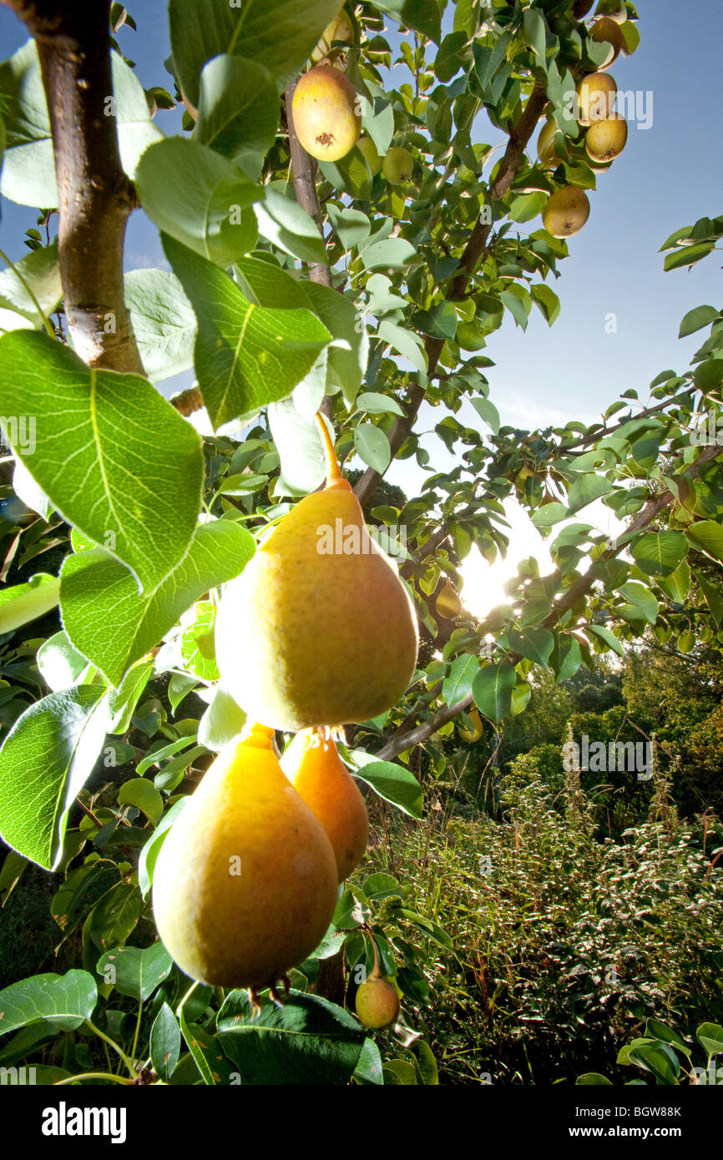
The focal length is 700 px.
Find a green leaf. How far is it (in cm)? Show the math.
Position in the image: (137, 612)
Edges: (68, 633), (250, 538)
Size in the image = √((250 − 68)² + (633 − 538)²) = 205 px
Physical size ≈ 6.8 cm
Depth = focal length × physical size / size in the image = 700 × 6.8 / 205 = 23.2 cm
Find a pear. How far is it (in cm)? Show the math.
Position in the image: (318, 618)
Edges: (302, 728), (325, 426)
Size in the image = √((325 − 302)² + (728 − 426)²) = 303 px
Physical size ≈ 10.6 cm
Depth = focal length × physical size / size in the image = 700 × 10.6 / 303 = 24.5 cm
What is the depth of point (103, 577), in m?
0.236
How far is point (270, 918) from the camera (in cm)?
23.7
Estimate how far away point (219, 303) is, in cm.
20.3
